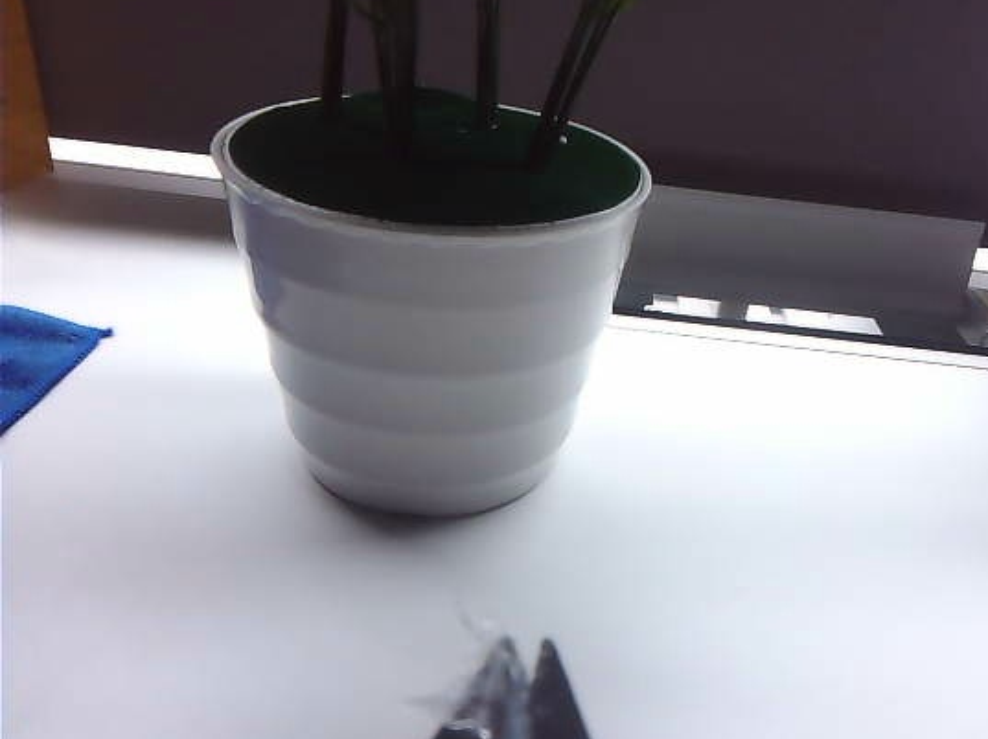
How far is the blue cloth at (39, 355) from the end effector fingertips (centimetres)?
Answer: 41
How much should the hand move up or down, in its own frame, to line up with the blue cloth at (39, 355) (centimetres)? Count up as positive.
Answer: -13
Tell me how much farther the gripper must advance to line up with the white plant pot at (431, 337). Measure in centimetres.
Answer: 18
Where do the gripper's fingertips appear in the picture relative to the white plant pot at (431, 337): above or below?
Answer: below
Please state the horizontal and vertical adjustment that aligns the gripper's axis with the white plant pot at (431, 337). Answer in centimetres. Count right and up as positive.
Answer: [-5, -6]
